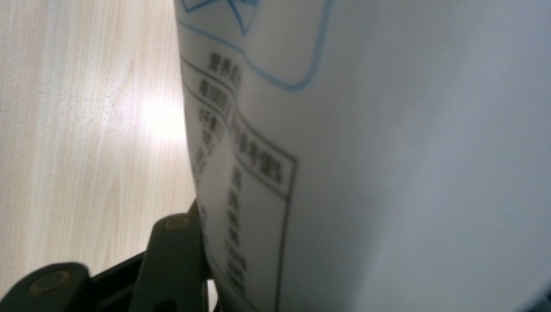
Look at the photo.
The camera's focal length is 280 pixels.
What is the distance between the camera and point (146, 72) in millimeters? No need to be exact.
223 mm
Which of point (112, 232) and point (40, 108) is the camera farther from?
Point (112, 232)
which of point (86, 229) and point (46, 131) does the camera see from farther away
Point (86, 229)
